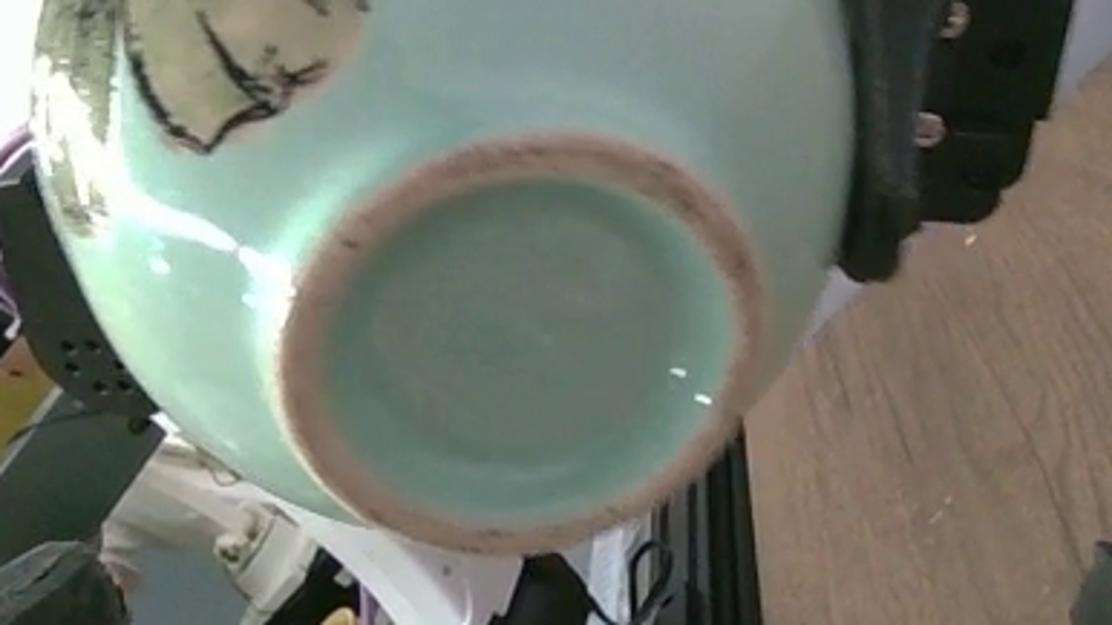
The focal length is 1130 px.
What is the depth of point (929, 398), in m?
0.620
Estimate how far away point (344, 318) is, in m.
0.115
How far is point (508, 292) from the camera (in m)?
0.121
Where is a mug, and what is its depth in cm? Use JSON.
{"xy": [447, 79], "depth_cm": 11.4}
